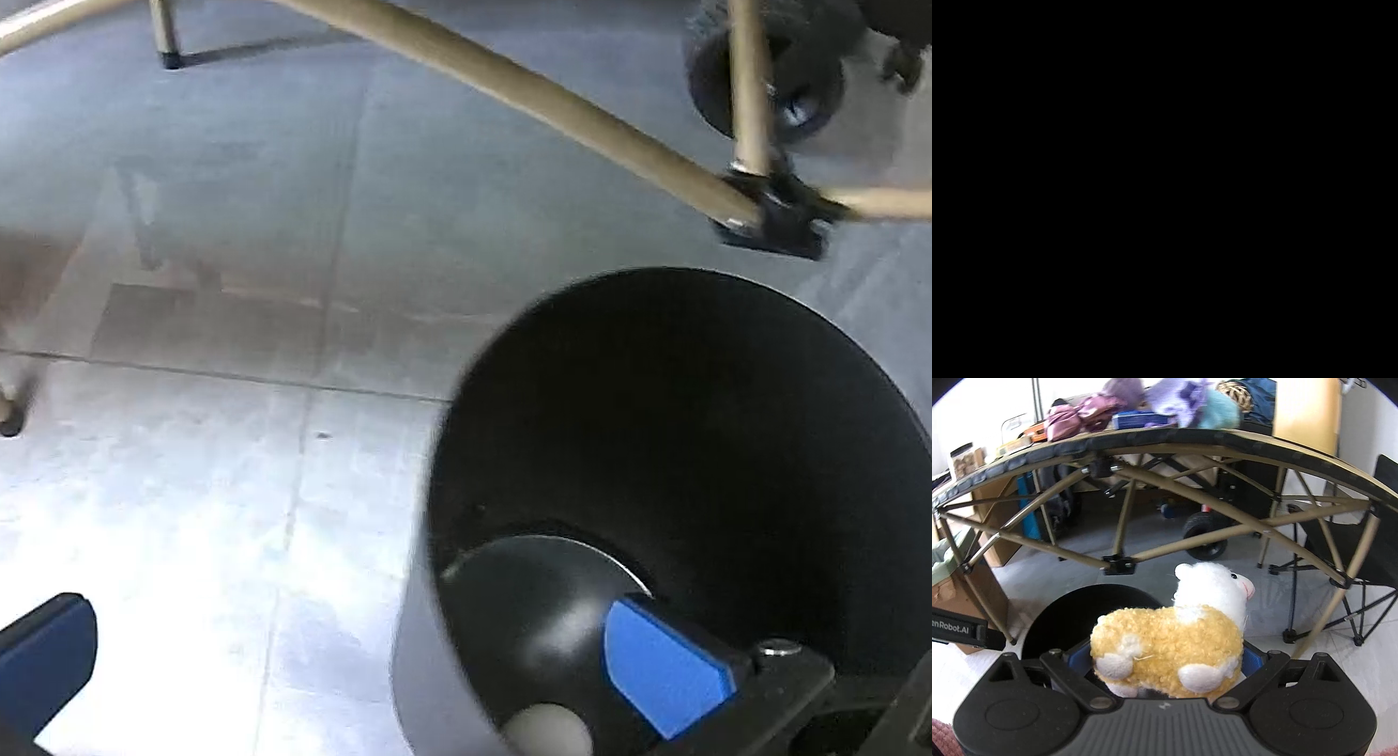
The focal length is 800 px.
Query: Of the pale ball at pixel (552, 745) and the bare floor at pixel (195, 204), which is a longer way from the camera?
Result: the bare floor
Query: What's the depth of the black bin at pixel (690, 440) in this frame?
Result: 15.6 inches
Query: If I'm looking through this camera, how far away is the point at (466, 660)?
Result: 18.7 inches
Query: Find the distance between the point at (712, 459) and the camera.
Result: 15.7 inches
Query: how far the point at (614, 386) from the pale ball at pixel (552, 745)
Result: 8.7 inches
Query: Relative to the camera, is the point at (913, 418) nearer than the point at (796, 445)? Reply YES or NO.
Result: YES
